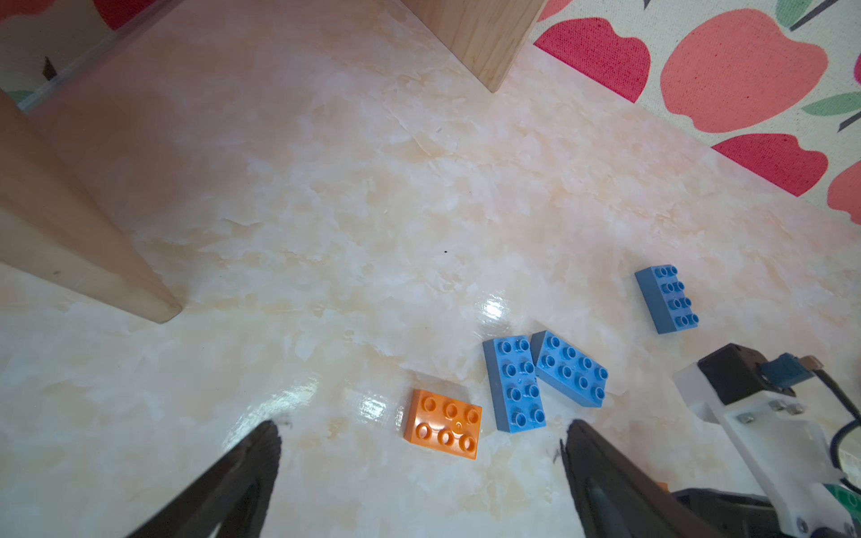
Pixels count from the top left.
Is the blue brick near (515, 384) within a radius of 10 cm around the gripper fingertips? Return a boolean.

False

